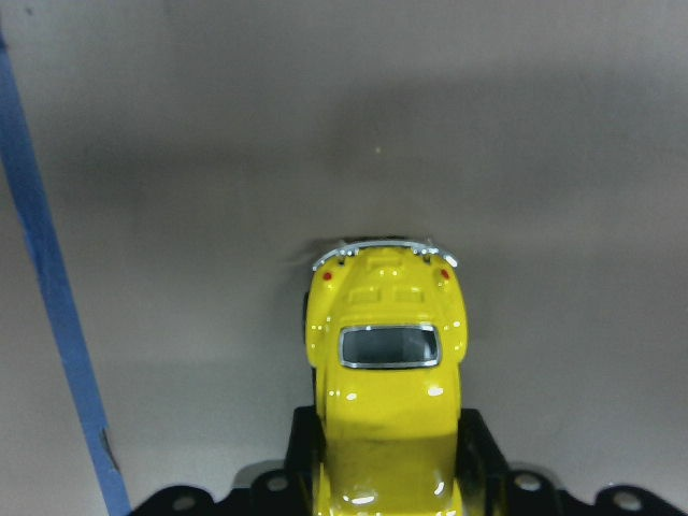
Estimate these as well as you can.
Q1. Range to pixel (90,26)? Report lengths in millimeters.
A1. Approx. 128 mm

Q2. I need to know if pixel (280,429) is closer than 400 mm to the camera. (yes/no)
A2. Yes

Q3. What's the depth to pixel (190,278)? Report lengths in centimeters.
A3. Approx. 15.7 cm

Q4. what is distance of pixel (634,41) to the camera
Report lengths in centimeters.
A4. Approx. 12.7 cm

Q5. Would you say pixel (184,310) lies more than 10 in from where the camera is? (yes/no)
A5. No

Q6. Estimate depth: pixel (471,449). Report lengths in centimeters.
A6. Approx. 12.4 cm

